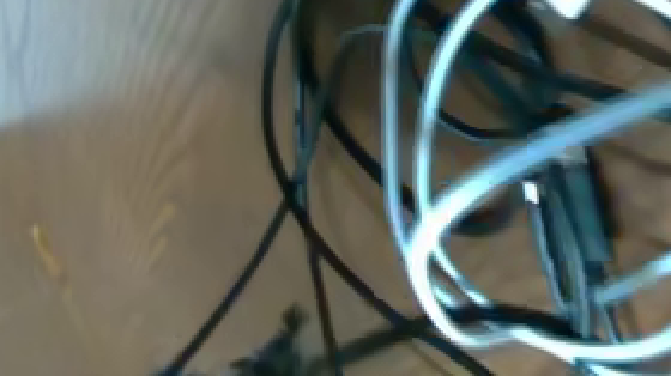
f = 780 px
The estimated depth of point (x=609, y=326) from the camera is 21.3 cm.
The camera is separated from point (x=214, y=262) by 49.2 cm.
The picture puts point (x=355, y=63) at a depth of 27.8 cm.
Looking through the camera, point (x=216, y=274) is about 49.5 cm away.
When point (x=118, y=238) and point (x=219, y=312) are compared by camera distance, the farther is point (x=118, y=238).
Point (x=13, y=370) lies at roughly 94.0 cm from the camera.
